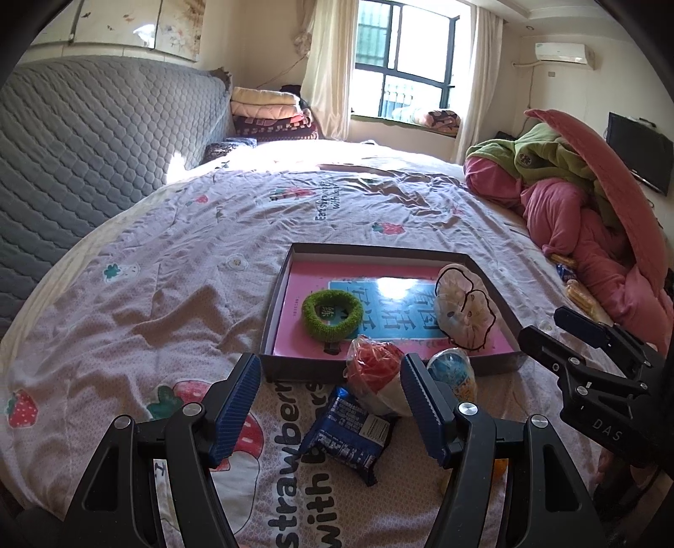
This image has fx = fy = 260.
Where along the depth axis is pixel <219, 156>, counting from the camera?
109.3 cm
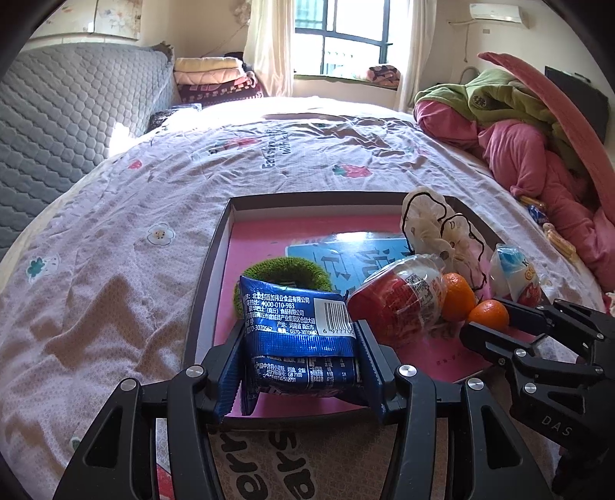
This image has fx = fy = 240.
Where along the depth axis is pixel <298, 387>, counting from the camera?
8.6 cm
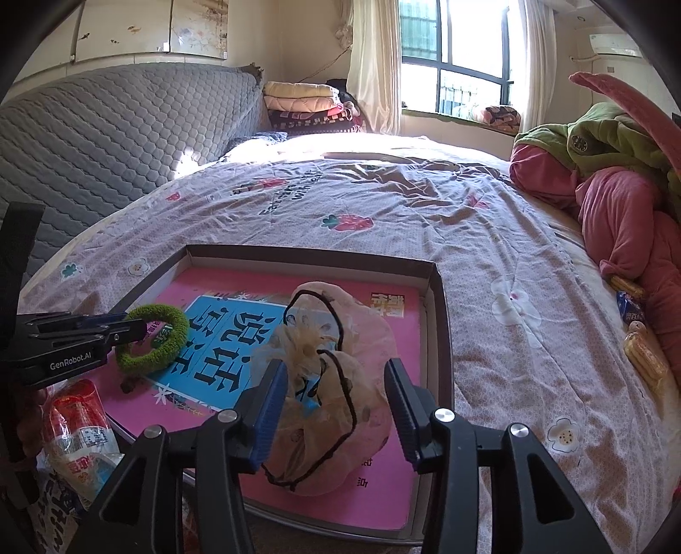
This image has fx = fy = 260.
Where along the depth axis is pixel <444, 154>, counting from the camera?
87.1 cm
